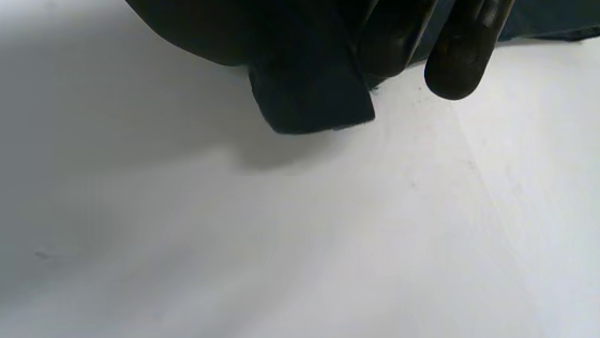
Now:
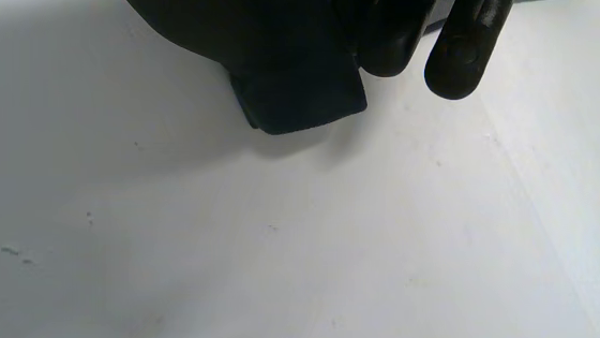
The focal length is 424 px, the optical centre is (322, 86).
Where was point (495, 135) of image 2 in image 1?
[472, 161]
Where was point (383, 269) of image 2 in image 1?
[355, 283]
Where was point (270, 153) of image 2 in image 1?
[261, 179]
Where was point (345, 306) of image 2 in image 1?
[319, 314]
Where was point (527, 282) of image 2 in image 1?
[490, 297]
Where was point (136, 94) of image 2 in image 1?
[147, 127]
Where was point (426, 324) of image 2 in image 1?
[392, 332]
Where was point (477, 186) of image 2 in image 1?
[450, 208]
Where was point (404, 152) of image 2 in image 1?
[383, 178]
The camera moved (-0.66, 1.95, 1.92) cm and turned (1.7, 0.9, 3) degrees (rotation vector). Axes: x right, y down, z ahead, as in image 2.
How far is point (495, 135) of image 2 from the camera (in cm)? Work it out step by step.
Same point in image 1: (472, 161)
Lens distortion: small
Without the rotation = (472, 161) rotated by (-1.7, -0.9, -3) degrees = (469, 166)
Disparity in y = 166 - 135 = 31 px
Pixels from centre = 166 - 86 = 80 px
Depth = (focal length · move down - pixels from centre · move ahead) / disparity = (424 · 1.95 - 80 · 1.92) / 31 = (826.8 - 153.6) / 31 = 673.2 / 31 = 21.7 cm
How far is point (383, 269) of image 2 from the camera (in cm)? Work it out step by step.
Same point in image 1: (355, 283)
Lens distortion: small
Without the rotation = (355, 283) rotated by (-1.7, -0.9, -3) degrees = (359, 296)
Disparity in y = 296 - 269 = 27 px
Pixels from centre = 296 - 86 = 210 px
Depth = (focal length · move down - pixels from centre · move ahead) / disparity = (424 · 1.95 - 210 · 1.92) / 27 = (826.8 - 403.2) / 27 = 423.6 / 27 = 15.7 cm
